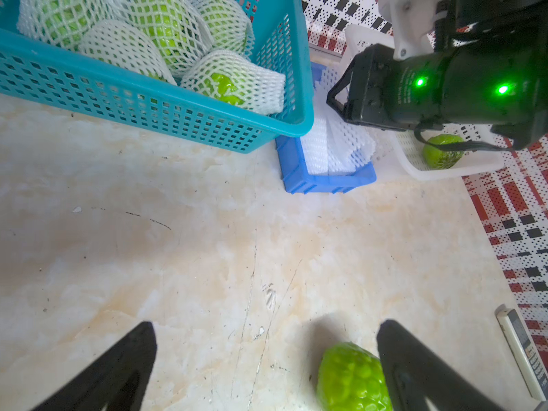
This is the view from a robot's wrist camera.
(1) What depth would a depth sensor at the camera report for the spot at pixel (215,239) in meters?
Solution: 0.269 meters
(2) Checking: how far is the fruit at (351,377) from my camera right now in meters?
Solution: 0.228 meters
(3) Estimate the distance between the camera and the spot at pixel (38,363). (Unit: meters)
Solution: 0.176 meters
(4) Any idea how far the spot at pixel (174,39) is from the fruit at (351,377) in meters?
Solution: 0.379 meters
